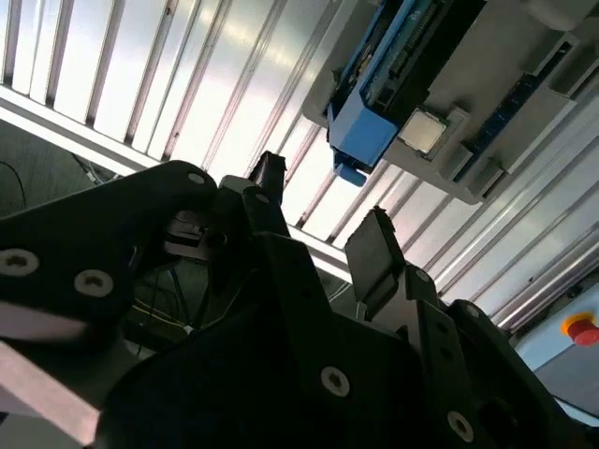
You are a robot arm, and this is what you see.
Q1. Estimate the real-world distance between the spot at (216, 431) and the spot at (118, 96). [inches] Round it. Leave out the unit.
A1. 15

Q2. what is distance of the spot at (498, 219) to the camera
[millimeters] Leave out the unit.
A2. 404

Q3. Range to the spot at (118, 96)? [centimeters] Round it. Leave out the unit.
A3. 36

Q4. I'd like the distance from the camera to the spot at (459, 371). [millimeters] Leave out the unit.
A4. 81

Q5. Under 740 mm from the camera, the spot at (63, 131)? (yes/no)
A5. Yes.

